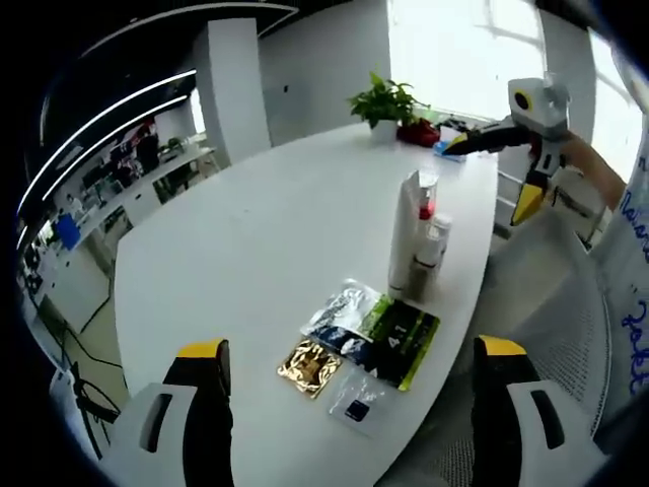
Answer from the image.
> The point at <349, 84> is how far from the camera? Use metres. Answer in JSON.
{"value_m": 2.03}
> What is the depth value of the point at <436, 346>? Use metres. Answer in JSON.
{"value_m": 0.24}
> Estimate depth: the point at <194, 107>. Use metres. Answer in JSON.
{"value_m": 3.43}
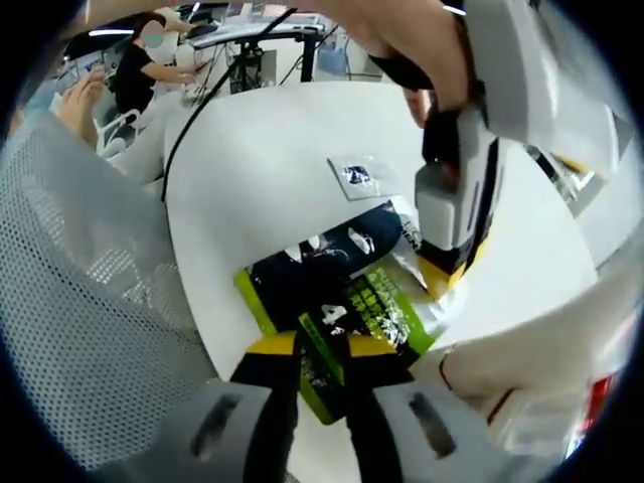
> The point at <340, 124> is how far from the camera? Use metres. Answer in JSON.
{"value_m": 0.26}
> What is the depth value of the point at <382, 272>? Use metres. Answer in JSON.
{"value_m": 0.15}
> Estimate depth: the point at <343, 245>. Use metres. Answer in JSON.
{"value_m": 0.15}
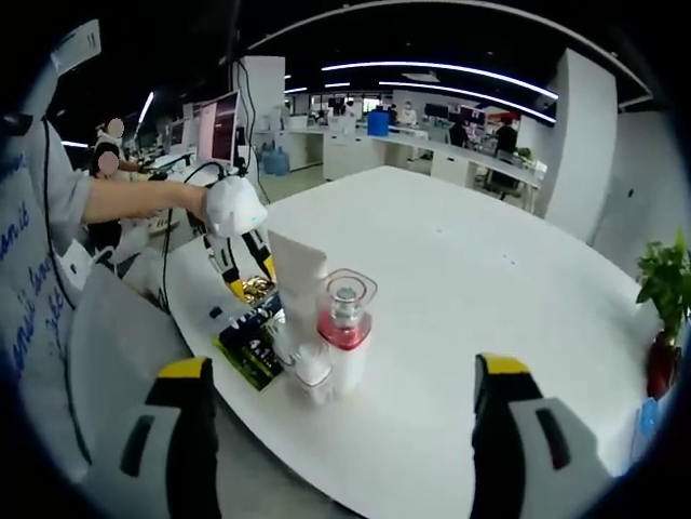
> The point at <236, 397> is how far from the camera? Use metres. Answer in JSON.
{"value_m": 0.22}
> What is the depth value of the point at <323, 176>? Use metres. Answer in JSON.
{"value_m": 3.29}
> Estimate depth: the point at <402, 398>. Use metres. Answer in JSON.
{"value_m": 0.23}
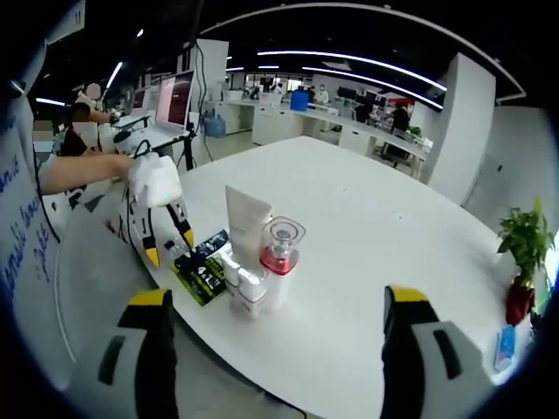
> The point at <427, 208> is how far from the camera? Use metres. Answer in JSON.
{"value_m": 0.60}
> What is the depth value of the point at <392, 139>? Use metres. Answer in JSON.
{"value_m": 2.18}
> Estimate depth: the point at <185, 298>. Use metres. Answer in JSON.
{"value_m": 0.25}
